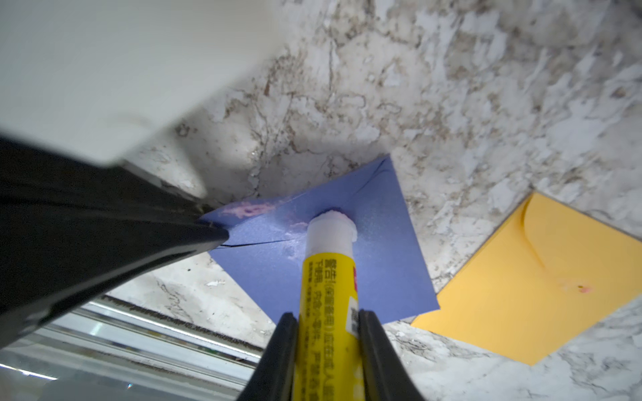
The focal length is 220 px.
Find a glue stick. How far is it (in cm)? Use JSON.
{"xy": [328, 368], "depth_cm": 6.2}
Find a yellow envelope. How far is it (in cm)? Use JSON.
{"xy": [553, 272], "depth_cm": 13.2}
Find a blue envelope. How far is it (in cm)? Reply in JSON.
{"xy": [261, 255], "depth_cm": 12.9}
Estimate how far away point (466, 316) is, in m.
0.153
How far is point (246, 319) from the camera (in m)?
0.163
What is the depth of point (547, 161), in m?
0.104
